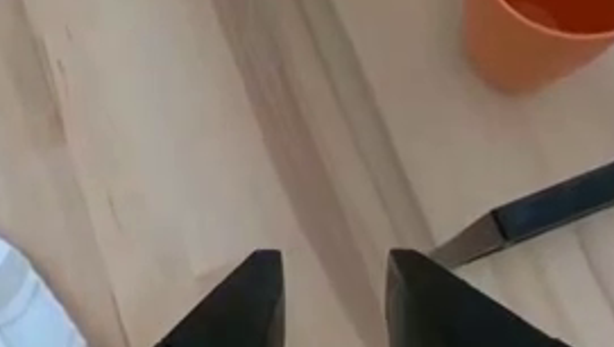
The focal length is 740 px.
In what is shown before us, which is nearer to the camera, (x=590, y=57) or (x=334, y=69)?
(x=590, y=57)

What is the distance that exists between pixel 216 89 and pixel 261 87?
0.027 m

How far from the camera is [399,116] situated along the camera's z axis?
38.9 centimetres

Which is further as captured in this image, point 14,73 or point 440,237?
point 14,73

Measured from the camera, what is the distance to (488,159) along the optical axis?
38.1 cm

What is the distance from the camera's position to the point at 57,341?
40.1 cm

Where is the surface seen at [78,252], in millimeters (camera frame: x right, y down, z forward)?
(-132, 46, 422)

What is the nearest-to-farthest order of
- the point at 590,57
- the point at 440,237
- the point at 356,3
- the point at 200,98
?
the point at 590,57, the point at 440,237, the point at 356,3, the point at 200,98

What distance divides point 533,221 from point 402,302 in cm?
14.6

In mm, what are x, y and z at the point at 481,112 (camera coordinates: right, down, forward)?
(90, -32, 388)

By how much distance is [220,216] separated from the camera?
425 millimetres

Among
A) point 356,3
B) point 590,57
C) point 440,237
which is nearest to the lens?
point 590,57

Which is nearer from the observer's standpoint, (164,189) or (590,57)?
(590,57)

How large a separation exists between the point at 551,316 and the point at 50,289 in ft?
0.913

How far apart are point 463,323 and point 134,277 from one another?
35.7cm

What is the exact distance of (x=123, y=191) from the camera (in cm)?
43.0

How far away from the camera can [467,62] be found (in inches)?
15.48

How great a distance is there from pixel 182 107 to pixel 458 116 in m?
0.162

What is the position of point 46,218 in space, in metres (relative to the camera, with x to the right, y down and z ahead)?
(-0.153, 0.026, 0.427)

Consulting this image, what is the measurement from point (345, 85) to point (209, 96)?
0.081m

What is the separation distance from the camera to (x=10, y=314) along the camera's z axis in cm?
40.4

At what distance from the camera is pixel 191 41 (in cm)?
45.0

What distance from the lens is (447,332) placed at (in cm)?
8.5
